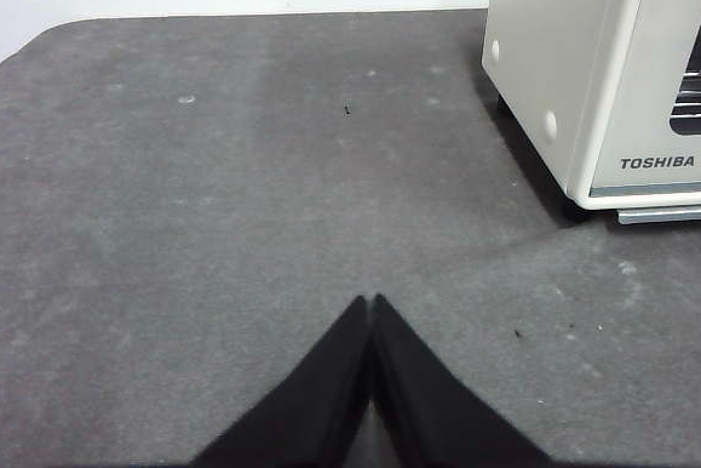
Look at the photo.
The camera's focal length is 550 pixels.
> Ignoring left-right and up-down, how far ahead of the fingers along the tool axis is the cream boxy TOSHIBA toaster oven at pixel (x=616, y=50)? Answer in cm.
15.8 cm.
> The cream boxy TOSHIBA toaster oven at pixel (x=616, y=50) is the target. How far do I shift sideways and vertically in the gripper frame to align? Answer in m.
0.114 m to the right, then 0.036 m up.
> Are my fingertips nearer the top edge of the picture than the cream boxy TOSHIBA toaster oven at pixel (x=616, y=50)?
No.
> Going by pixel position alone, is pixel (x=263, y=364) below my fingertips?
Yes.
